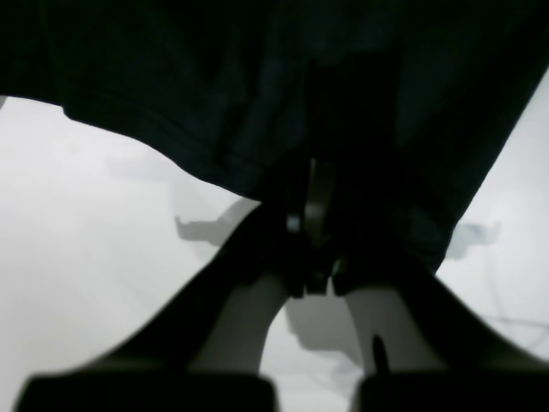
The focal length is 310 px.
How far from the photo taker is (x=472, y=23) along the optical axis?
12.0cm

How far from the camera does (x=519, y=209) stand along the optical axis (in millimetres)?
158

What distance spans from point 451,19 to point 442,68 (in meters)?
0.02

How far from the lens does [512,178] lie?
15.3cm

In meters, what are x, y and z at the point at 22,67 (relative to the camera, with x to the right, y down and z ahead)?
(-0.119, -0.066, 0.164)

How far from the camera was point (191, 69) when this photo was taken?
0.14 metres

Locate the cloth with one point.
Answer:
[262, 97]

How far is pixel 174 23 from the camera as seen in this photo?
5.60 inches

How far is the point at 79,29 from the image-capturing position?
0.15 meters

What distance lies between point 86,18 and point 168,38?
38mm

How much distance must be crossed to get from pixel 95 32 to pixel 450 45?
0.510ft

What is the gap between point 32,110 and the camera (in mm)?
175

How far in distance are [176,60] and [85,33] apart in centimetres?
4.3

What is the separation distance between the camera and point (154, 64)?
148 mm

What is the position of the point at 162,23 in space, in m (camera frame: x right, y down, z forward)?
(-0.048, -0.079, 0.142)
